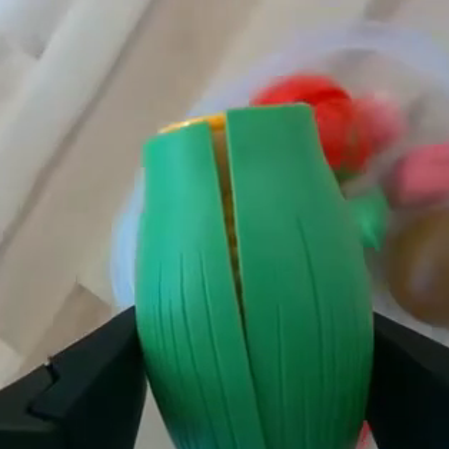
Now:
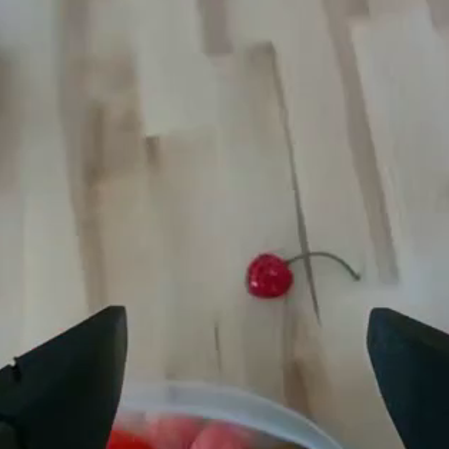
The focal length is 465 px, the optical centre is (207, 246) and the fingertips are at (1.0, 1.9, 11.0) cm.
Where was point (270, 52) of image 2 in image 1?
out of view
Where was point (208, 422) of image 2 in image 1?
[430, 138]
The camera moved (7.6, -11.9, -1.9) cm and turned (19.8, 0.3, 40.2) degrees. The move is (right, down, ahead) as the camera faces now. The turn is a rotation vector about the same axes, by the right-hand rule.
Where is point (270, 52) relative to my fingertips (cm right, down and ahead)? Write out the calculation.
Match in image 1: out of view, so can't triangulate
Estimated depth ≈ 32.6 cm
Right of the camera = (x − centre x) × depth / focal length = (270 − 207) × 32.6 / 465 = 4.4 cm
Down from the camera = (y − centre y) × depth / focal length = (52 − 246) × 32.6 / 465 = -13.6 cm
From the fingertips = (right, down, depth) − fingertips = (4.4, -13.6, 32.6) − (1.0, 1.9, 11.0) = (3.4, -15.5, 21.6) cm
Would the fingertips close on that exact spot? no
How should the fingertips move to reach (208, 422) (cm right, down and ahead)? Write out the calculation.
Match in image 1: (430, 138)
Lens distortion: small
Corrected for the turn = (430, 138) rotated by (-19.8, -0.3, -40.2) degrees = (350, 179)
Shift in y = 179 − 422 = -243 px
Pixels from centre = 179 − 246 = -67 px
Depth = (focal length × move down − pixels from centre × move ahead) / shift = (465 × (-11.9) − (-67) × (-1.9)) / (-243) = (-5533.5 − 127.3) / (-243) = -5660.8 / (-243) = 23.3 cm
Right of the camera = (x − centre x) × depth / focal length = (208 − 207) × 23.3 / 465 = 0.1 cm
Down from the camera = (y − centre y) × depth / focal length = (422 − 246) × 23.3 / 465 = 8.8 cm
From the fingertips = (right, down, depth) − fingertips = (0.1, 8.8, 23.3) − (1.0, 1.9, 11.0) = (-0.9, 6.9, 12.3) cm
Would the fingertips close on that exact spot? no
